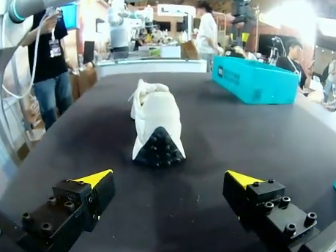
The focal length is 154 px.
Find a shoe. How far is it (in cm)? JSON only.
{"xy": [157, 118], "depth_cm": 21.6}
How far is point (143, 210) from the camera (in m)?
0.175
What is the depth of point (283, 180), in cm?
20.1
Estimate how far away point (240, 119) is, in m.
0.408
